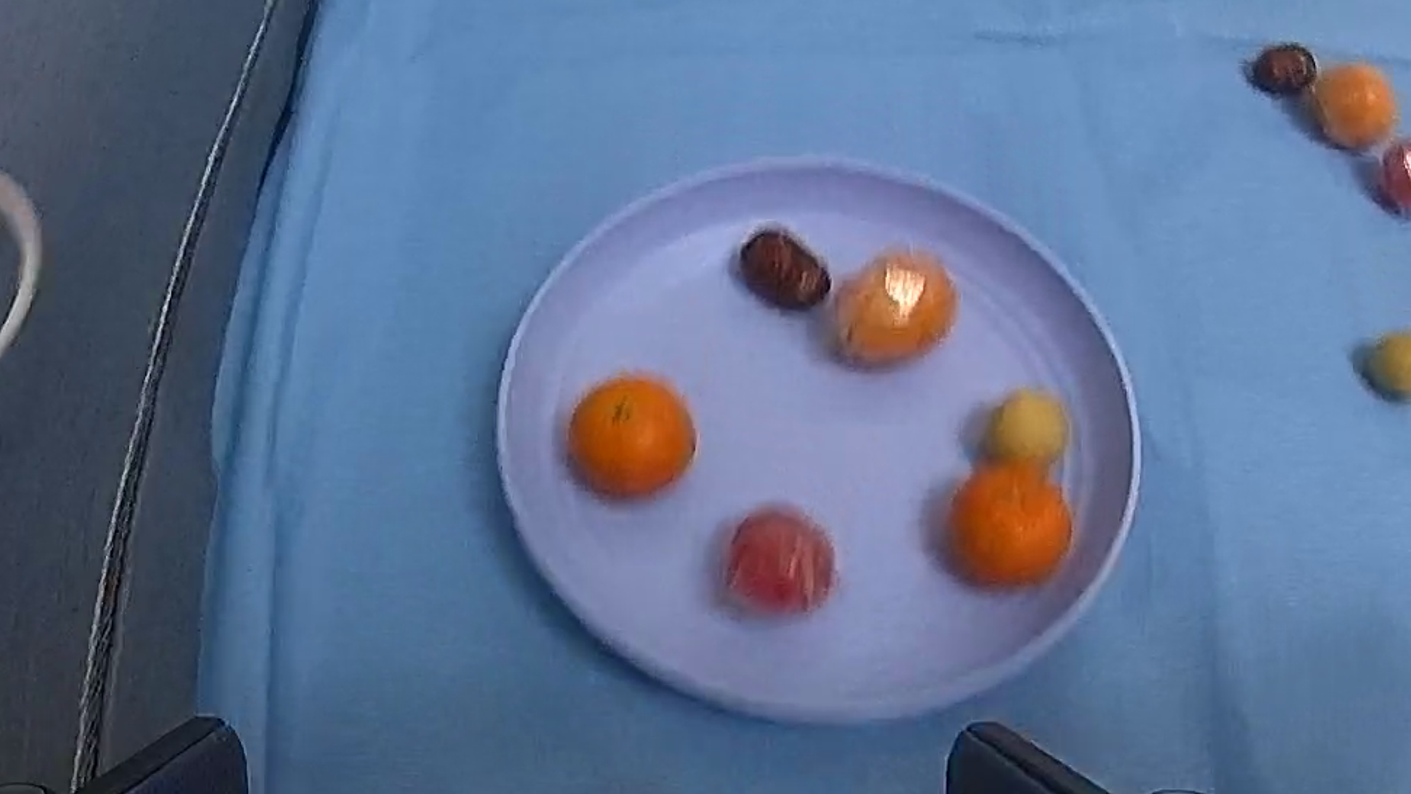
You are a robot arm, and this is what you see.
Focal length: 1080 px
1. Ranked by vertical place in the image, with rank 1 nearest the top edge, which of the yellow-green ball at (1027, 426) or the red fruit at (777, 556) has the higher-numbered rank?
the red fruit
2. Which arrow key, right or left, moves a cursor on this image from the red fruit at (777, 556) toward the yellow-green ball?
right
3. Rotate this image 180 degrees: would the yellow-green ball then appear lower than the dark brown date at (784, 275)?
no
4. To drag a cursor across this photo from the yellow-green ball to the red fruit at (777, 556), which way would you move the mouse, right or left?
left
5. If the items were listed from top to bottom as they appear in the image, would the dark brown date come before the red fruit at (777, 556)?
yes
